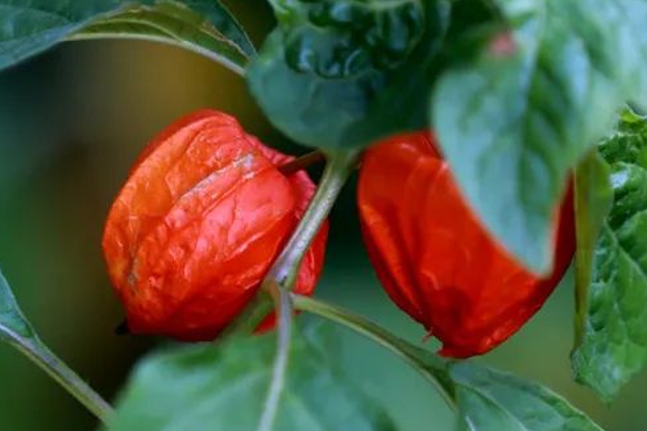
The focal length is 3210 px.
the surface at x=170, y=202 distance to camera = 55 cm
distance from the surface at x=374, y=37 to the surface at x=170, y=202 = 5 cm
estimated depth of the surface at x=374, y=37 = 52 cm
